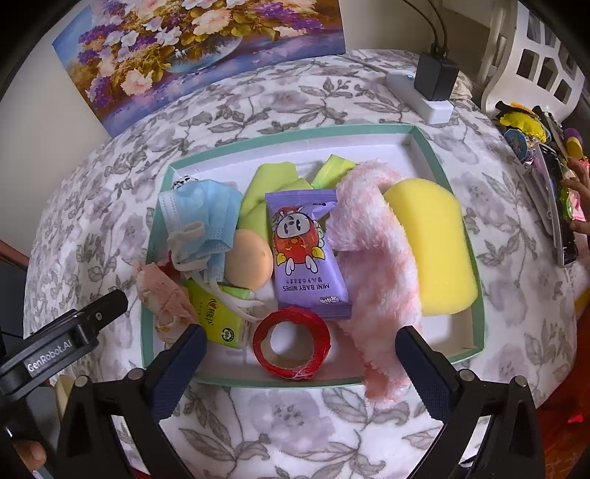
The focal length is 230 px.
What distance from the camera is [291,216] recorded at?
0.522 feet

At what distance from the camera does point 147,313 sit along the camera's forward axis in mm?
180

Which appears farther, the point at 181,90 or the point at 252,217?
the point at 181,90

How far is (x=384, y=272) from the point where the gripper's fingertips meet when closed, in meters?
0.058

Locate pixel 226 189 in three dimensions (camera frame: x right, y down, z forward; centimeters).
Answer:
(-6.2, -6.1, 18.4)

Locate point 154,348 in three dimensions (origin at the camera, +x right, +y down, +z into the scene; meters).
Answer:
(-0.141, 0.087, 0.177)

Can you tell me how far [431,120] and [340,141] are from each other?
0.485ft

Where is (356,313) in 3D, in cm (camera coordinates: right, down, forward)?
(3.7, 3.4, 13.9)

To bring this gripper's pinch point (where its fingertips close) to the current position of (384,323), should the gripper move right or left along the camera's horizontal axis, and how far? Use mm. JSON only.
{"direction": "right", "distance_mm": 47}

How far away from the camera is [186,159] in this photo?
22.6 cm

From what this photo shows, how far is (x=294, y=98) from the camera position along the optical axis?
0.275 metres

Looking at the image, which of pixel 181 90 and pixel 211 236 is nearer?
pixel 211 236

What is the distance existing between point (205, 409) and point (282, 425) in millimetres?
75

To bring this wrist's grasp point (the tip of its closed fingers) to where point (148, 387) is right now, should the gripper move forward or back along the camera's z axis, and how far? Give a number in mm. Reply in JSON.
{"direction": "back", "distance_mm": 73}

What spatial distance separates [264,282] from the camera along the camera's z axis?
0.178 metres

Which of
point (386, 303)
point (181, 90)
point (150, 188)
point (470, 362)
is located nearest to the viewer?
point (386, 303)

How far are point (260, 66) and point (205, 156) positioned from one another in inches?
11.64

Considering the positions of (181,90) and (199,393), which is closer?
(199,393)

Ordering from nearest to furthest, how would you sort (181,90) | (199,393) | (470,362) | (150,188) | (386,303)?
(386,303) < (470,362) < (199,393) < (150,188) < (181,90)

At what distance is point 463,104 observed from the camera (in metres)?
0.241

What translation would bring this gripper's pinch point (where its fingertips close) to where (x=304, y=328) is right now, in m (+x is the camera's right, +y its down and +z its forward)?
(0.004, 0.019, 0.047)

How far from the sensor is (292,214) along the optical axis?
0.158 meters

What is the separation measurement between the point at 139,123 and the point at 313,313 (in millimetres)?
552

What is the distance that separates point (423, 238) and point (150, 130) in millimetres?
495

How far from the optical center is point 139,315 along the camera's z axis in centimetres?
20.6

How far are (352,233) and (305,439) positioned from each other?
0.171 metres

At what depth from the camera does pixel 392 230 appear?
12.6cm
